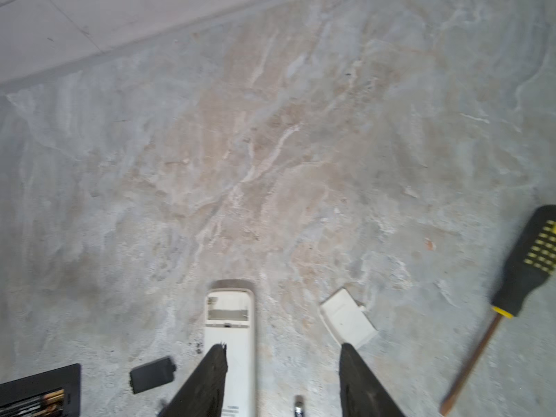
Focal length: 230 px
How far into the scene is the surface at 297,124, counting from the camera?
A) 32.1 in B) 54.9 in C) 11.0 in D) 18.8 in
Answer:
C
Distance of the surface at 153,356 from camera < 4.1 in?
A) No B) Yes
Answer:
A
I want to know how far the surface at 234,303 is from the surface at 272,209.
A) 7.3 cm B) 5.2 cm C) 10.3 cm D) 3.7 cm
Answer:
C
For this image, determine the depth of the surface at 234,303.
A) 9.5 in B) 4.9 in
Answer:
A
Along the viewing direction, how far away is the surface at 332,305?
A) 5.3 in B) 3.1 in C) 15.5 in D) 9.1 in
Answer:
D
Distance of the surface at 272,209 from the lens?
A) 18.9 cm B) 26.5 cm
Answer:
B
